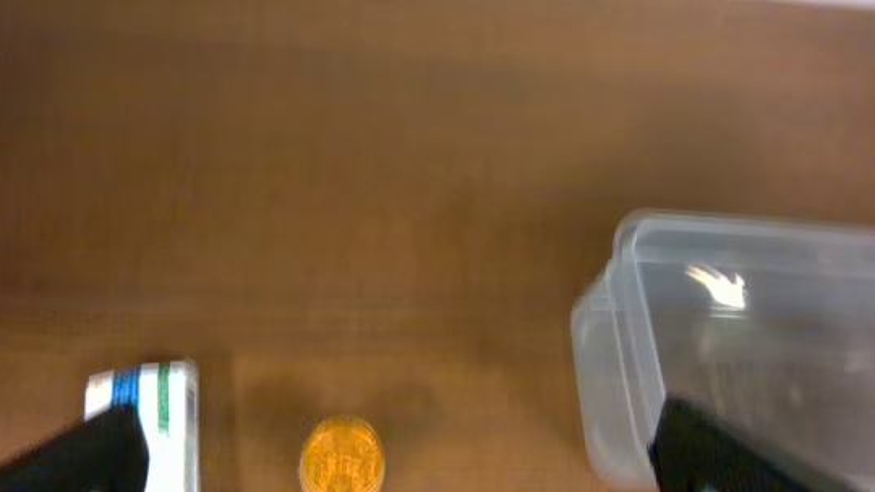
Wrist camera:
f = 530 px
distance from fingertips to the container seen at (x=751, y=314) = 37 cm
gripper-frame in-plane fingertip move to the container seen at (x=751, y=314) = right by 25 cm / down by 14 cm
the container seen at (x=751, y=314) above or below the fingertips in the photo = above
